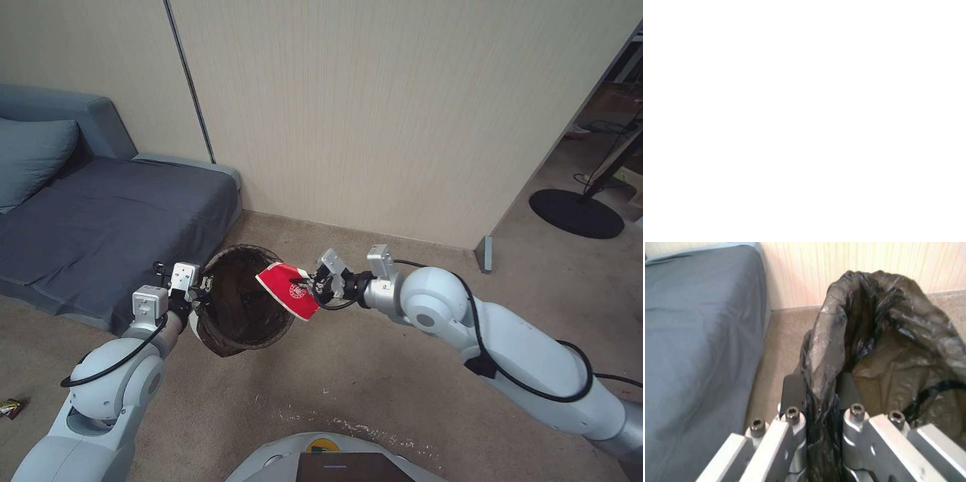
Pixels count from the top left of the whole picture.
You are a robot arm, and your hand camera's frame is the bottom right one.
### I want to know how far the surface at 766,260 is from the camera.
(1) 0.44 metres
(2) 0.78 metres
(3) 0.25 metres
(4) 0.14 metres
(2)

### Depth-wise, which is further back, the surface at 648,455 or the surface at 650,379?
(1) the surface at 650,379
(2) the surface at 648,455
(1)

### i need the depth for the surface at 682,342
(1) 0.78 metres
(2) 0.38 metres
(2)

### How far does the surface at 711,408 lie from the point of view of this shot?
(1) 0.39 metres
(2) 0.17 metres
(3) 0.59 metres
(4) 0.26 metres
(1)

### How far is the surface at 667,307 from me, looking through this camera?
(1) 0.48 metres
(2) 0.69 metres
(1)

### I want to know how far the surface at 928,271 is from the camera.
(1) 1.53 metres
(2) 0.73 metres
(2)

